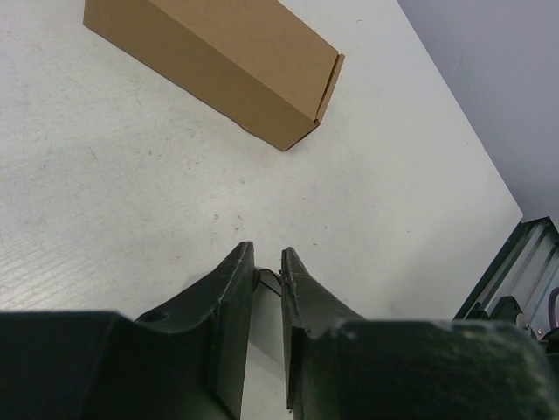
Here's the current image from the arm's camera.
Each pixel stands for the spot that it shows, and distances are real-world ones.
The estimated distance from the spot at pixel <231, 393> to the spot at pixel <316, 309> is thirty-three millimetres.
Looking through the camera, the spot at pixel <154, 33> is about two hundred thirty-two millimetres away.
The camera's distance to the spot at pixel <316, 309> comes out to eighty-one millimetres.
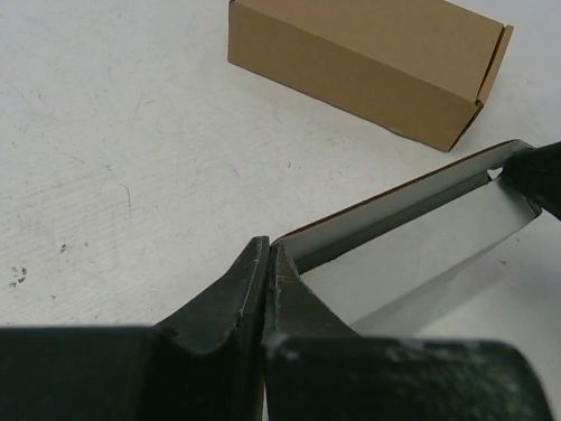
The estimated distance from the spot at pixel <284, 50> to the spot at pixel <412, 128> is one hundred three millimetres.
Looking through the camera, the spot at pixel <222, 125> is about three hundred one millimetres away.
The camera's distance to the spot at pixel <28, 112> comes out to two hundred ninety-one millimetres.
